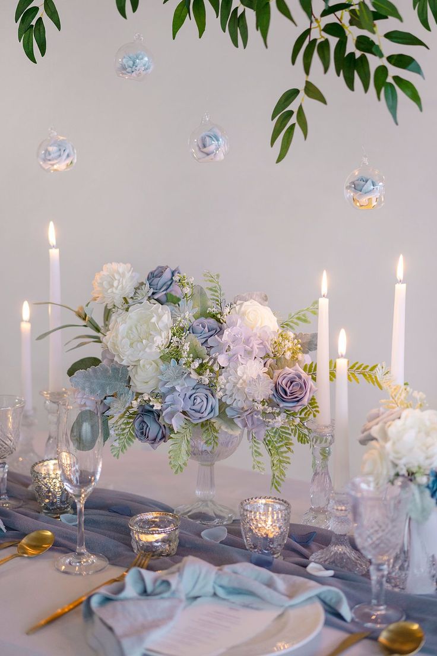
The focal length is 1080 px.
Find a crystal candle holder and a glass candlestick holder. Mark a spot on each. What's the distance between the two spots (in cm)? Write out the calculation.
Crystal candle holder: at (265, 524), depth ≈ 131.6 cm
Glass candlestick holder: at (320, 475), depth ≈ 145.5 cm
Gap across the image ≈ 9.1 cm
Depth gap = 145.5 - 131.6 = 13.9 cm
Total distance = √(gap across the image² + depth gap²) = √(9.1² + 13.9²) = 16.6 cm
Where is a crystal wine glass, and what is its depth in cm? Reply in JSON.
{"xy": [81, 472], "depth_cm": 129.9}
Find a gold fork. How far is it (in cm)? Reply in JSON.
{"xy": [76, 602], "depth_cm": 120.9}
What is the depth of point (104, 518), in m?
1.439
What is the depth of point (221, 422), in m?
1.429
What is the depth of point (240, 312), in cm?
143.3
